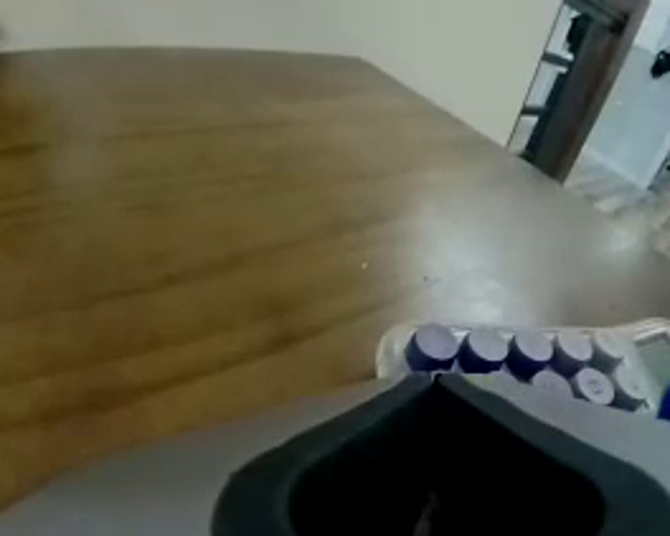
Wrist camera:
| lens-to-point [615, 161] distance | 2.59 m |
| depth to point [508, 224] | 0.26 m |
| point [376, 257] depth | 0.21 m |
| distance camera to point [640, 163] | 2.41 m |
| camera range gap point [574, 153] over point [420, 227] | 1.04 m |
| point [420, 227] to point [376, 257] straight line | 0.04 m |
| point [635, 204] depth (from camera) | 2.16 m |
